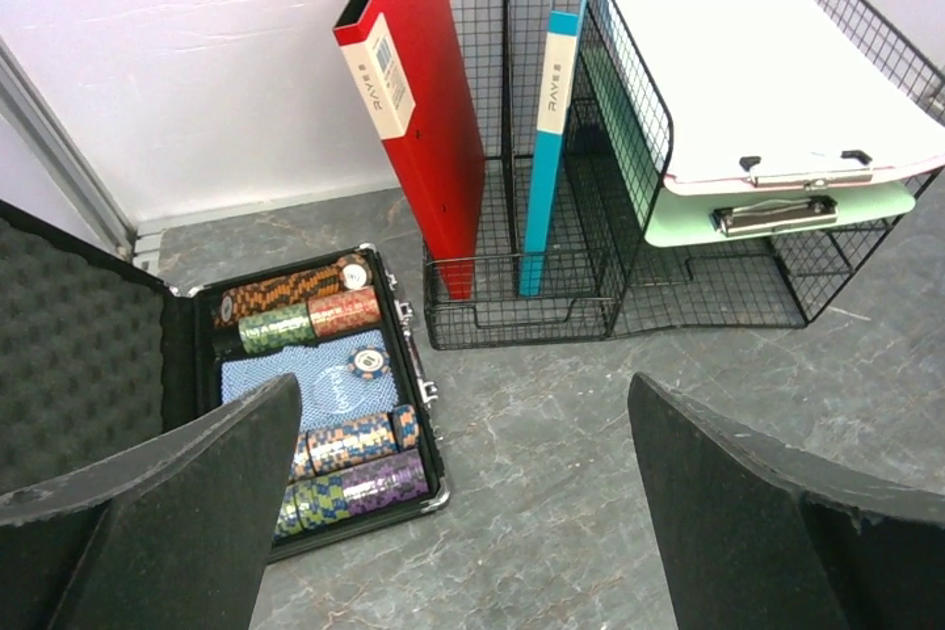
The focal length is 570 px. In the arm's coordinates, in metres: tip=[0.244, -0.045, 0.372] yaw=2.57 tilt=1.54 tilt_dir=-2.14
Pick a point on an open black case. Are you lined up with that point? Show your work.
Open black case: at (38, 341)
Spot straight below the gripper: (478, 626)
Gap right in the image: about -0.337 m
Gap up in the image: about 0.174 m
Image right, in the arm's axes = (cos(yaw), sin(yaw)) = (cos(2.57), sin(2.57)) = (-0.841, 0.541)
Image up, in the arm's axes = (-sin(yaw), cos(yaw)) = (-0.541, -0.841)
Move = gap right * image right + gap up * image up = -0.337 * (-0.841, 0.541) + 0.174 * (-0.541, -0.841) = (0.189, -0.329) m
Target = tip + move = (0.244, -0.045) + (0.189, -0.329) = (0.433, -0.374) m
Distance to move = sqrt(0.189^2 + (-0.329)^2) = 0.379 m
Lined up (within 0.02 m)? 0.379 >= 0.02, so no
